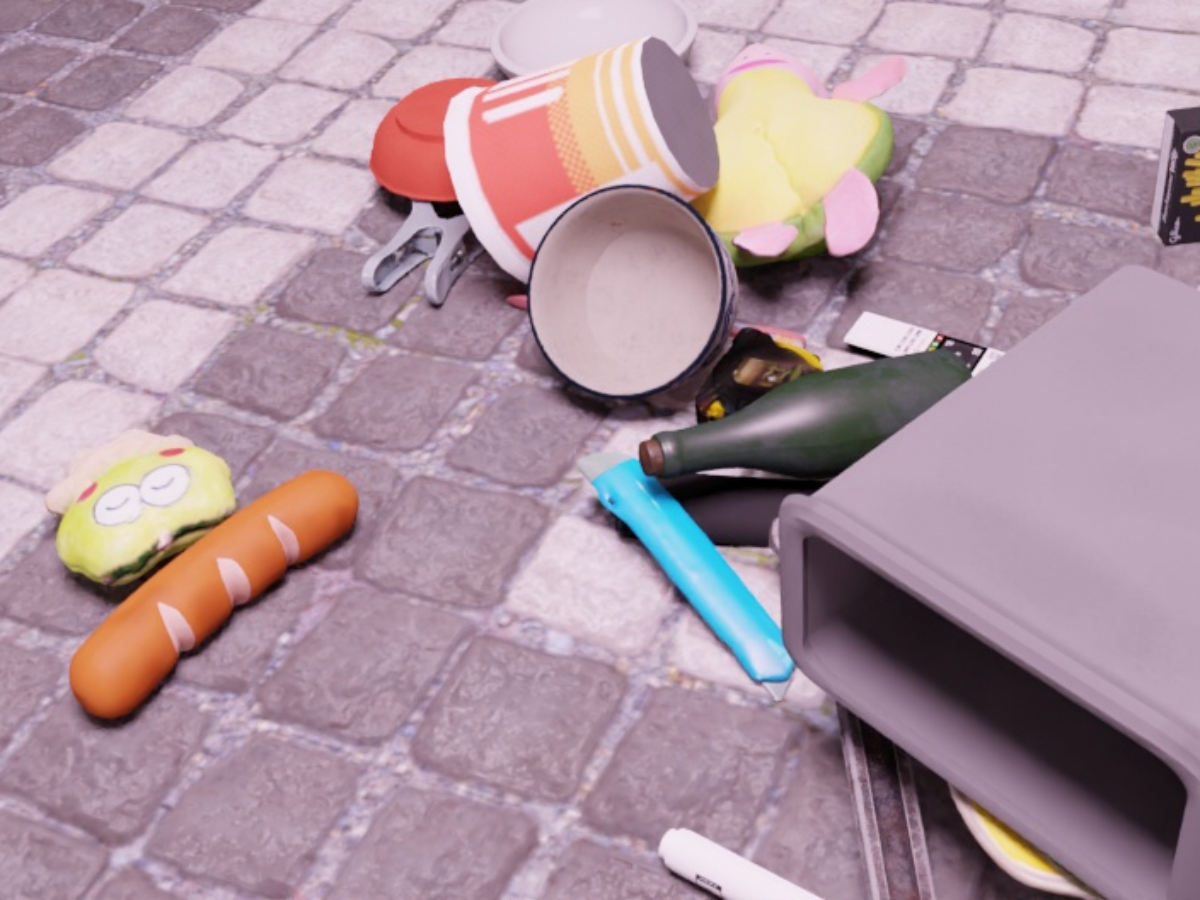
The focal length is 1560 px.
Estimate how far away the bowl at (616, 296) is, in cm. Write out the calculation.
Edge pixels: (629, 184), (629, 403)
Physical size parallel to the image plane ≈ 12.0 cm
Size in the image = 403 - 184 = 219 px
Distance from the camera = focal length × physical size / size in the image = 1560 × 12.0 / 219 = 85.5 cm
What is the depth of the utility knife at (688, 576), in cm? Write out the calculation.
Edge pixels: (597, 453), (790, 679)
Physical size parallel to the image plane ≈ 14.1 cm
Size in the image = √((790 - 597)² + (679 - 453)²) = 297 px
Distance from the camera = focal length × physical size / size in the image = 1560 × 14.1 / 297 = 74.1 cm
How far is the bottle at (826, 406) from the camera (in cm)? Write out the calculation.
Edge pixels: (657, 476), (962, 356)
Physical size parallel to the image plane ≈ 16.2 cm
Size in the image = √((962 - 657)² + (476 - 356)²) = 328 px
Distance from the camera = focal length × physical size / size in the image = 1560 × 16.2 / 328 = 77.0 cm
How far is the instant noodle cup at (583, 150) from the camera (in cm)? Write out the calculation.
Edge pixels: (456, 202), (698, 85)
Physical size parallel to the image plane ≈ 15.7 cm
Size in the image = √((698 - 456)² + (202 - 85)²) = 269 px
Distance from the camera = focal length × physical size / size in the image = 1560 × 15.7 / 269 = 91.0 cm
